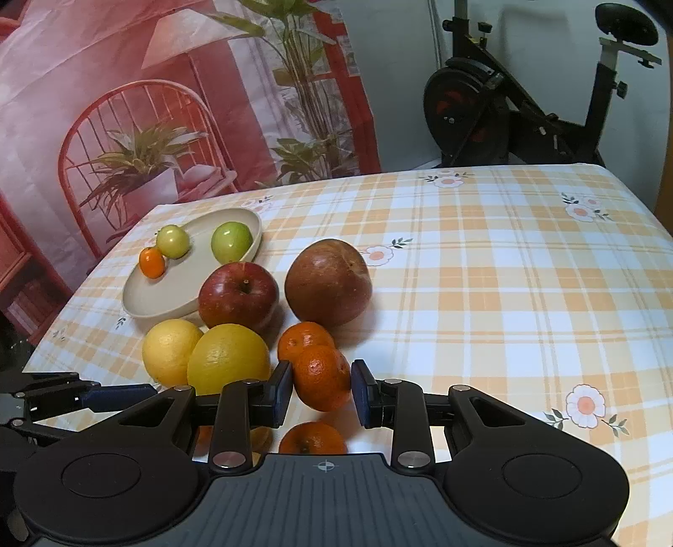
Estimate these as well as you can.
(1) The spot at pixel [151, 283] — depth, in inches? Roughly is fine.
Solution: 15 inches
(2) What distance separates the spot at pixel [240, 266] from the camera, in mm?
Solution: 241 millimeters
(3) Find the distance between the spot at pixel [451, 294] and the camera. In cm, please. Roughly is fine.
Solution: 23 centimeters
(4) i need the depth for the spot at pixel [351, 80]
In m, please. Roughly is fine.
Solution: 0.82 meters
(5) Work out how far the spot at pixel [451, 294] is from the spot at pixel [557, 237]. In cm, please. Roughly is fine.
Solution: 14 centimeters
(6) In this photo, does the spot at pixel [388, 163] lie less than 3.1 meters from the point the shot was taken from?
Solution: Yes
